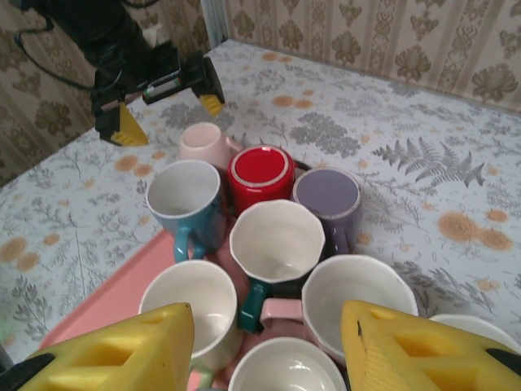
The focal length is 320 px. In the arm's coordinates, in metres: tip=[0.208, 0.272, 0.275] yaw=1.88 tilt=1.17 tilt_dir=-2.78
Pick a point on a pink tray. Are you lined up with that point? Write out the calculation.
Pink tray: pixel (112, 303)
Where the gripper would land if lowered straight down: below the image
Error right in the image ≈ -0.207 m
Error up in the image ≈ 0.120 m
Image right, in the arm's axes = (cos(yaw), sin(yaw)) = (cos(1.88), sin(1.88)) = (-0.304, 0.953)
Image up, in the arm's axes = (-sin(yaw), cos(yaw)) = (-0.953, -0.304)
Move = error right * image right + error up * image up = -0.207 * (-0.304, 0.953) + 0.120 * (-0.953, -0.304) = (-0.051, -0.234) m
New position = tip + move = (0.208, 0.272) + (-0.051, -0.234) = (0.157, 0.038) m
Length of the move = sqrt((-0.051)^2 + (-0.234)^2) = 0.239 m
Lined up (within 0.02 m)? 0.239 >= 0.02, so no
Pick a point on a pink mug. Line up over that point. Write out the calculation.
Pink mug: pixel (344, 277)
Where the gripper would land if lowered straight down: below the image
Error right in the image ≈ 0.052 m
Error up in the image ≈ 0.093 m
Image right, in the arm's axes = (cos(yaw), sin(yaw)) = (cos(1.88), sin(1.88)) = (-0.304, 0.953)
Image up, in the arm's axes = (-sin(yaw), cos(yaw)) = (-0.953, -0.304)
Move = error right * image right + error up * image up = 0.052 * (-0.304, 0.953) + 0.093 * (-0.953, -0.304) = (-0.104, 0.021) m
New position = tip + move = (0.208, 0.272) + (-0.104, 0.021) = (0.104, 0.293) m
Length of the move = sqrt((-0.104)^2 + 0.021^2) = 0.106 m
Already lined up (within 0.02 m)? 0.106 >= 0.02, so no
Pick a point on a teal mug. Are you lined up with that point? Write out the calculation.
Teal mug: pixel (185, 199)
Where the gripper would land if lowered straight down: below the image
Error right in the image ≈ -0.114 m
Error up in the image ≈ 0.216 m
Image right, in the arm's axes = (cos(yaw), sin(yaw)) = (cos(1.88), sin(1.88)) = (-0.304, 0.953)
Image up, in the arm's axes = (-sin(yaw), cos(yaw)) = (-0.953, -0.304)
Move = error right * image right + error up * image up = -0.114 * (-0.304, 0.953) + 0.216 * (-0.953, -0.304) = (-0.171, -0.174) m
New position = tip + move = (0.208, 0.272) + (-0.171, -0.174) = (0.037, 0.098) m
Length of the move = sqrt((-0.171)^2 + (-0.174)^2) = 0.244 m
Lined up (within 0.02 m)? 0.244 >= 0.02, so no
